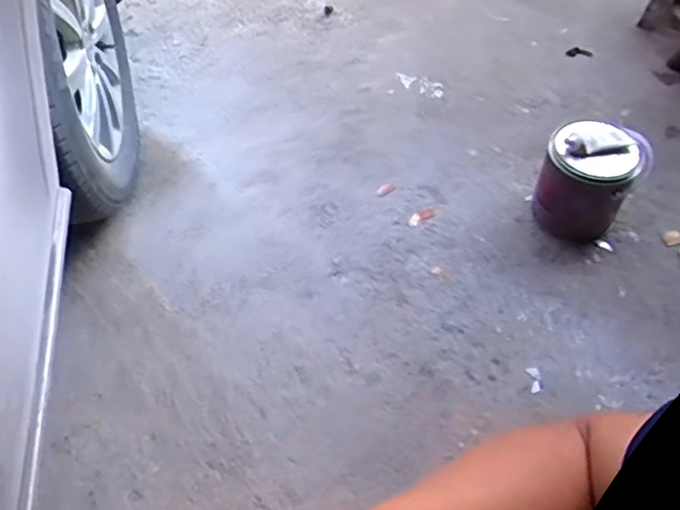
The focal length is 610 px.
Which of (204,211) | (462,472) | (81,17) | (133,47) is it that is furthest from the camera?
(133,47)

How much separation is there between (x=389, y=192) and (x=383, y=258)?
177 millimetres

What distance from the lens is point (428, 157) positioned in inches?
51.03

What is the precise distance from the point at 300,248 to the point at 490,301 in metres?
0.362

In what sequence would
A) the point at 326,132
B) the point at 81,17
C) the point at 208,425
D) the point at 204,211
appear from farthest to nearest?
the point at 326,132, the point at 204,211, the point at 81,17, the point at 208,425

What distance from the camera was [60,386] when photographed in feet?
3.215

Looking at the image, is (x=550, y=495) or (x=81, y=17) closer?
(x=550, y=495)

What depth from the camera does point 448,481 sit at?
33.4 cm

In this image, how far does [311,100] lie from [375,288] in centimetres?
56.0

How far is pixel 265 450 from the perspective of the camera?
35.15 inches

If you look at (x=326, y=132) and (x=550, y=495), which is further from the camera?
(x=326, y=132)

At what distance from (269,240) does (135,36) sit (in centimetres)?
85.7

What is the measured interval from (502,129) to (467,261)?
14.88 inches

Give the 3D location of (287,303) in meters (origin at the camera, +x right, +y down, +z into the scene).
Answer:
(-0.094, 0.086, 1.085)

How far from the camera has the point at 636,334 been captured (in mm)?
1025

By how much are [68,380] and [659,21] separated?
5.152 feet

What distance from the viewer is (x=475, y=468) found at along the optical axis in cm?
34.8

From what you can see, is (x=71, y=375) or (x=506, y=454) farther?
(x=71, y=375)

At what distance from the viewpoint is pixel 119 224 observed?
119.8 cm

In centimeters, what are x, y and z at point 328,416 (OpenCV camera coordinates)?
(-1.8, 25.0, 94.6)

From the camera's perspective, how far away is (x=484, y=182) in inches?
48.66

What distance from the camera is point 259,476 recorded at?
877 mm

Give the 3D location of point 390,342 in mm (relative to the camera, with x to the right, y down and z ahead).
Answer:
(85, 148, 1027)
